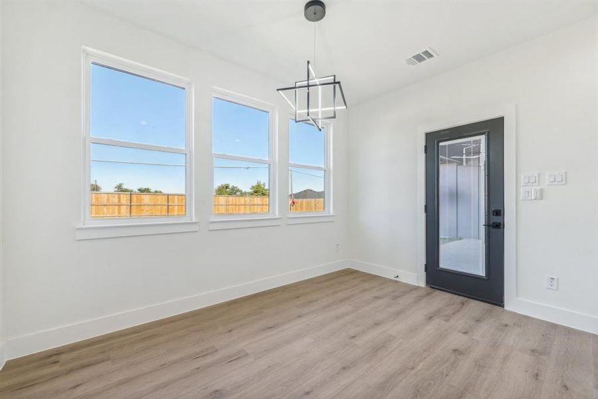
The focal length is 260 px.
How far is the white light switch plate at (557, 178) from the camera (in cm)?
262.5
